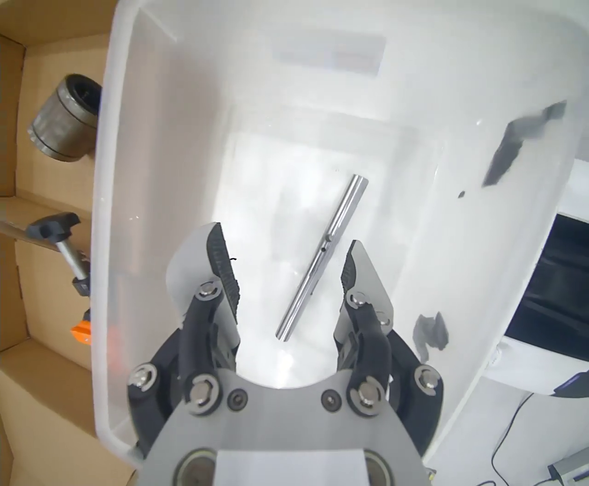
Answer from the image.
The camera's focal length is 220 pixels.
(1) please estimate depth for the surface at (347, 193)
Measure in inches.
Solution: 6.8
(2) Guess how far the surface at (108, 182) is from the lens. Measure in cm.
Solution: 11.4
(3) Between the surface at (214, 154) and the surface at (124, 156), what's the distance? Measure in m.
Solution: 0.084
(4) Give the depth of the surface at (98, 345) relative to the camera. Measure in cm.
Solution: 13.4
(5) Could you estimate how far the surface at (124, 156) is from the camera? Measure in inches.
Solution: 4.6
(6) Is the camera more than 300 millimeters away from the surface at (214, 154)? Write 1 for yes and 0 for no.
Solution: 0
